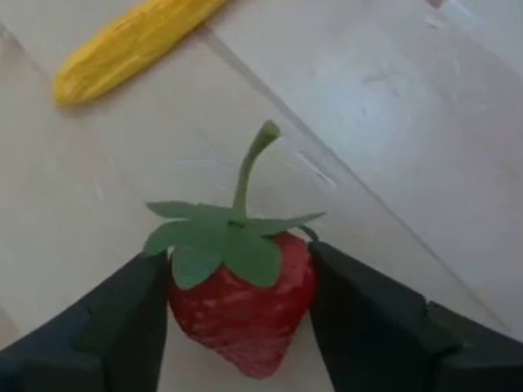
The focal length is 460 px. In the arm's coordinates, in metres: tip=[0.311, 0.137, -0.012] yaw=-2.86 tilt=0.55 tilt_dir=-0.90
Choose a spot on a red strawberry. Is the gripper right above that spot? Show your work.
Red strawberry: at (238, 305)
Where the gripper would land: (240, 260)
Offset right in the picture ~ 0.002 m
Offset up in the picture ~ -0.008 m
Picture right, in the arm's axes = (cos(yaw), sin(yaw)) = (cos(-2.86), sin(-2.86)) = (-0.961, -0.278)
Picture up, in the arm's axes = (-sin(yaw), cos(yaw)) = (0.278, -0.961)
Move = offset right * picture right + offset up * picture up = 0.002 * (-0.961, -0.278) + (-0.008) * (0.278, -0.961) = (-0.004, 0.007) m
Goal = tip + move = (0.311, 0.137) + (-0.004, 0.007) = (0.307, 0.144) m
Length of the move = sqrt((-0.004)**2 + 0.007**2) = 0.008 m
Lined up (within 0.02 m)? 0.008 < 0.02, so yes
